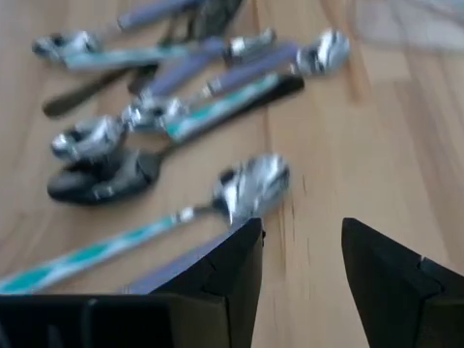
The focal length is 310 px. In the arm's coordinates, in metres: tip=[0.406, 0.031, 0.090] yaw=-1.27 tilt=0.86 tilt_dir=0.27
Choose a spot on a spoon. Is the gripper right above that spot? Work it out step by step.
Spoon: pixel (252, 184)
Spot straight below the gripper: (287, 282)
Offset right in the image ≈ -0.024 m
Offset up in the image ≈ 0.059 m
Image right, in the arm's axes = (cos(yaw), sin(yaw)) = (cos(-1.27), sin(-1.27)) = (0.296, -0.955)
Image up, in the arm's axes = (-sin(yaw), cos(yaw)) = (0.955, 0.296)
Move = offset right * image right + offset up * image up = -0.024 * (0.296, -0.955) + 0.059 * (0.955, 0.296) = (0.049, 0.040) m
Target = tip + move = (0.406, 0.031) + (0.049, 0.040) = (0.455, 0.071) m
Length of the move = sqrt(0.049^2 + 0.040^2) = 0.063 m
Lined up (within 0.02 m)? 0.063 >= 0.02, so no
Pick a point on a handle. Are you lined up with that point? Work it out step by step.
Handle: pixel (275, 86)
Spot straight below the gripper: (287, 282)
Offset right in the image ≈ -0.008 m
Offset up in the image ≈ 0.156 m
Image right, in the arm's axes = (cos(yaw), sin(yaw)) = (cos(-1.27), sin(-1.27)) = (0.296, -0.955)
Image up, in the arm's axes = (-sin(yaw), cos(yaw)) = (0.955, 0.296)
Move = offset right * image right + offset up * image up = -0.008 * (0.296, -0.955) + 0.156 * (0.955, 0.296) = (0.147, 0.054) m
Target = tip + move = (0.406, 0.031) + (0.147, 0.054) = (0.553, 0.085) m
Length of the move = sqrt(0.147^2 + 0.054^2) = 0.157 m
Lined up (within 0.02 m)? 0.157 >= 0.02, so no
